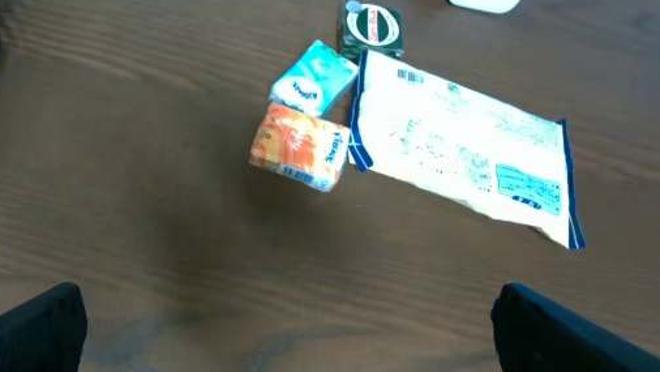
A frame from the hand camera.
Edge to edge, the light-blue packet at column 311, row 86 spans 4.9 cm.
The estimated depth of the light-blue packet at column 311, row 86 from the camera is 37.0 cm.
From where the picture was taken, the small barcode at column 408, row 75 is about 38.4 cm away.
Measured in 3D, the distance from the light-blue packet at column 311, row 86 to the small barcode at column 408, row 75 is 9.2 cm.
